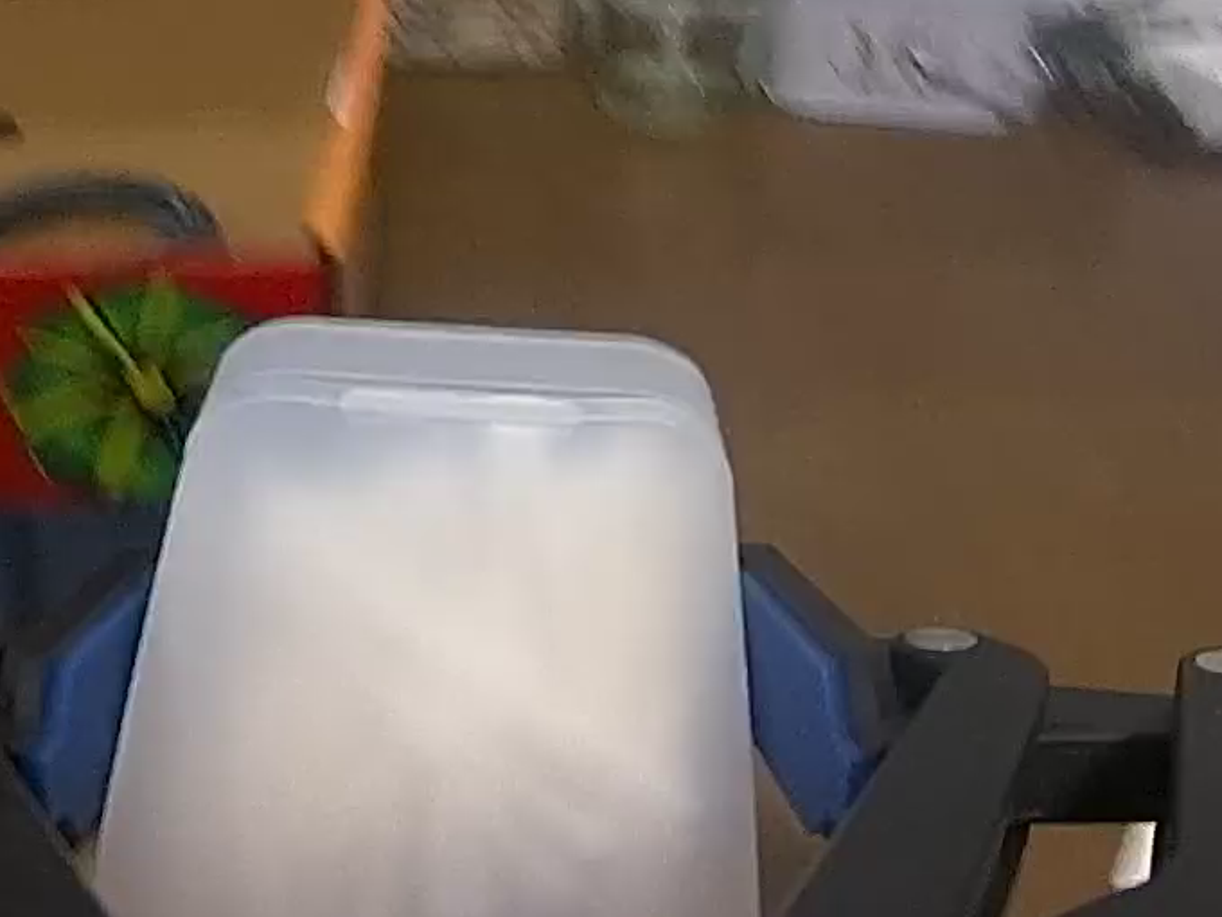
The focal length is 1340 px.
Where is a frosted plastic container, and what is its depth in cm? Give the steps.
Position in the image: (441, 669)
Endpoints: (144, 642), (741, 652)
Apparent size = √((741 - 144)² + (652 - 642)²) = 597 px
Real size ≈ 5.5 cm
Distance = focal length × real size / apparent size = 1340 × 5.5 / 597 = 12.3 cm
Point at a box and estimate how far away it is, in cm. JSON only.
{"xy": [221, 69], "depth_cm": 47.5}
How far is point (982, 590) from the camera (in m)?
0.27
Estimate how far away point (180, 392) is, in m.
0.27
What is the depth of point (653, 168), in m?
0.47
